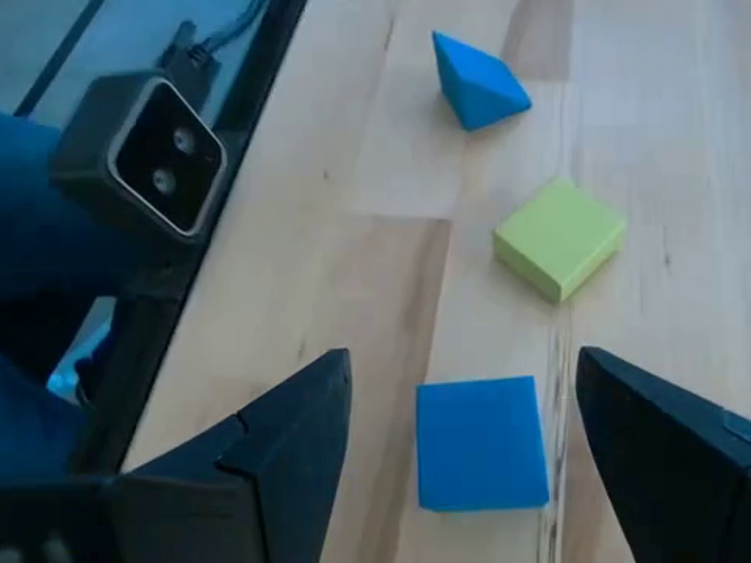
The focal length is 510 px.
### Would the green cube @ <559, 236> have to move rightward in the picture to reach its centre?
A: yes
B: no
B

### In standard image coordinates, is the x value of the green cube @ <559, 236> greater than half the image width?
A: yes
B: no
A

